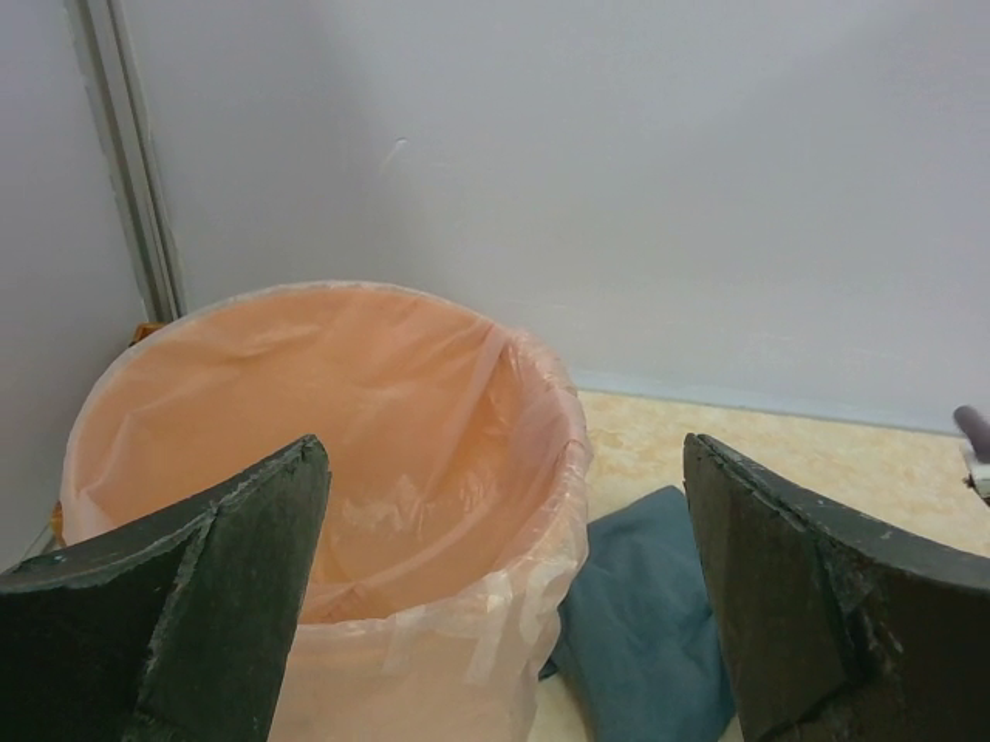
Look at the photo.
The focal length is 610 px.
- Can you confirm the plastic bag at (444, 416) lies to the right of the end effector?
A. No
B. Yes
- A.
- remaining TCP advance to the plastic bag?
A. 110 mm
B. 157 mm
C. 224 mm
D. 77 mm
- B.
